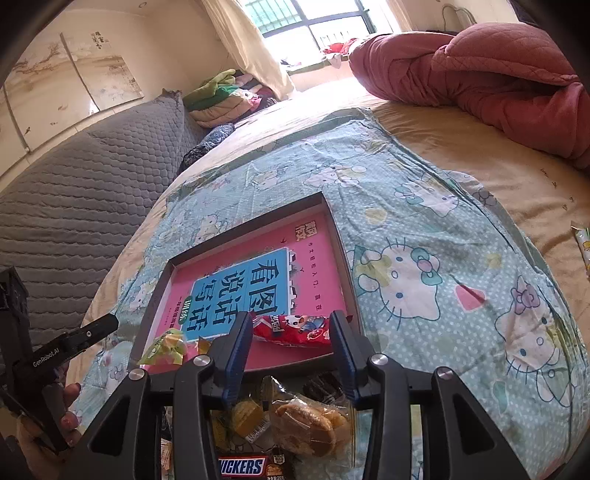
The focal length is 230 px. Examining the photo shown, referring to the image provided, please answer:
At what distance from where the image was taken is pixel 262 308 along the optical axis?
0.245m

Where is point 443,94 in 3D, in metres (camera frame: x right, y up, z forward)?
(0.425, 0.460, 0.400)

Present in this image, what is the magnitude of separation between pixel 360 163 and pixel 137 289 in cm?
53.2

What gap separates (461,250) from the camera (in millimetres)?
188

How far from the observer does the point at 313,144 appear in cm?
52.5

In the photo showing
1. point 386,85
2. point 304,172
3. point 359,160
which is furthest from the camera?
point 386,85

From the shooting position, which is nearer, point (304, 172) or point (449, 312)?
point (449, 312)

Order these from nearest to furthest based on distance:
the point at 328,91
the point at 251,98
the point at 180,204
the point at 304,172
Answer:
the point at 304,172, the point at 180,204, the point at 328,91, the point at 251,98

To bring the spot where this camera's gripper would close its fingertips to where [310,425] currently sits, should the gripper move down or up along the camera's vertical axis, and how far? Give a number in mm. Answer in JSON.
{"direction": "down", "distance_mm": 67}

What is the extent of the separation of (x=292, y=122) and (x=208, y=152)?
568 mm

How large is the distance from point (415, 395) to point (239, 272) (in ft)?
0.890

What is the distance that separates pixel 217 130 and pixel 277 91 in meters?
1.136

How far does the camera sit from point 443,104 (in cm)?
43.2

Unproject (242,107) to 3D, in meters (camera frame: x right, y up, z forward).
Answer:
(-0.397, 1.192, 1.470)

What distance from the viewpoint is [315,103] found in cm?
88.2

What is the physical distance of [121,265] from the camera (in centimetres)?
54.1

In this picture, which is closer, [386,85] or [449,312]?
[449,312]

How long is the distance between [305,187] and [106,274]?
0.714 m

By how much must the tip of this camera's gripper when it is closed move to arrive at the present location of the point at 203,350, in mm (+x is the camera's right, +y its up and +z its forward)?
(-70, -34, 27)

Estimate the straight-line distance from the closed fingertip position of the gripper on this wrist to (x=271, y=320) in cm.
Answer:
7.2

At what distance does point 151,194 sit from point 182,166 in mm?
320

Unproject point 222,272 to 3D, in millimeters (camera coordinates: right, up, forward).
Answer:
(-103, -20, 324)

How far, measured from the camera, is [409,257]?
0.215m

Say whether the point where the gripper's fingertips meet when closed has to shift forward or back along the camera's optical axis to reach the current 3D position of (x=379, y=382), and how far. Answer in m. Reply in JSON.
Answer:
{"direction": "back", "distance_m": 0.060}

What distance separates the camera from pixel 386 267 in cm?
21.8

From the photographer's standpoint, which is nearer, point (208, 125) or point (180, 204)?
point (180, 204)

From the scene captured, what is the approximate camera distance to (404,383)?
0.062m
